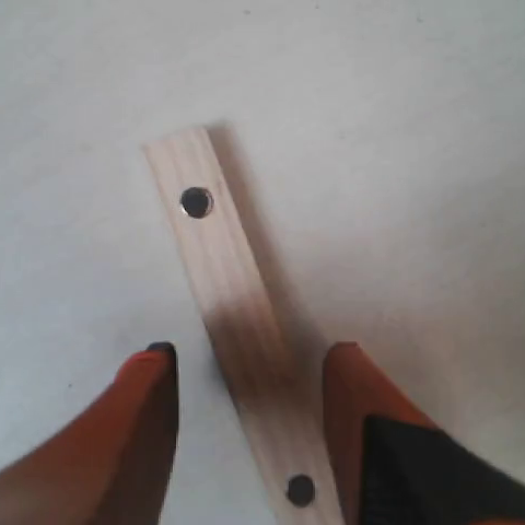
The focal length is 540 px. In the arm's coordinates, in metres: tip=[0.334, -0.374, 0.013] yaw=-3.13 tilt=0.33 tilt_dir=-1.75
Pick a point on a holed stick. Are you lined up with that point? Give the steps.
Holed stick: at (230, 317)
Spot straight below the gripper: (252, 369)
Gap right in the picture: about -0.005 m
Gap up in the picture: about 0.012 m
Picture right, in the arm's axes = (cos(yaw), sin(yaw)) = (cos(-3.13), sin(-3.13)) = (-1.000, -0.012)
Picture up, in the arm's axes = (-sin(yaw), cos(yaw)) = (0.012, -1.000)
Move = gap right * picture right + gap up * picture up = -0.005 * (-1.000, -0.012) + 0.012 * (0.012, -1.000) = (0.005, -0.012) m
Target = tip + move = (0.334, -0.374) + (0.005, -0.012) = (0.339, -0.386) m
Length of the move = sqrt(0.005^2 + (-0.012)^2) = 0.013 m
Lined up (within 0.02 m)? 0.013 < 0.02, so yes
